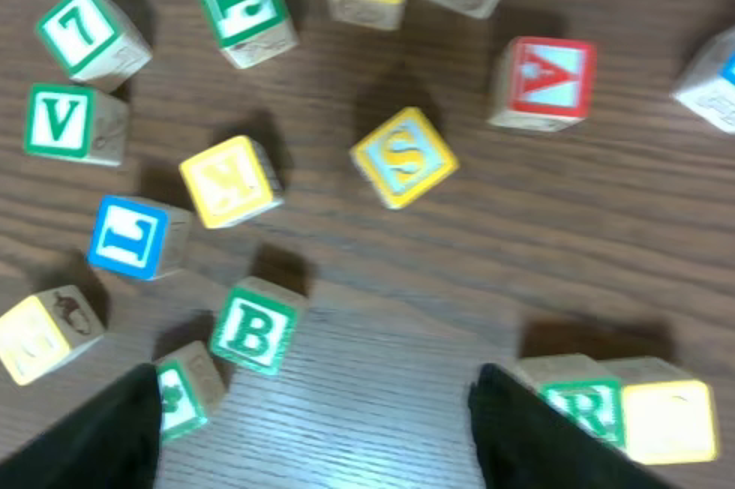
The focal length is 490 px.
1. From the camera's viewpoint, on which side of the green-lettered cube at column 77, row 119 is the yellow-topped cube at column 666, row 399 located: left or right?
Right
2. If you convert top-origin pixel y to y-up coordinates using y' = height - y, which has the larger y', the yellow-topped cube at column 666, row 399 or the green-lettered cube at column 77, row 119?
The green-lettered cube
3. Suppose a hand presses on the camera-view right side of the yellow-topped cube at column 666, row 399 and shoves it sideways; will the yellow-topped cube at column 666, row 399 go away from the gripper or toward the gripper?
Toward the gripper
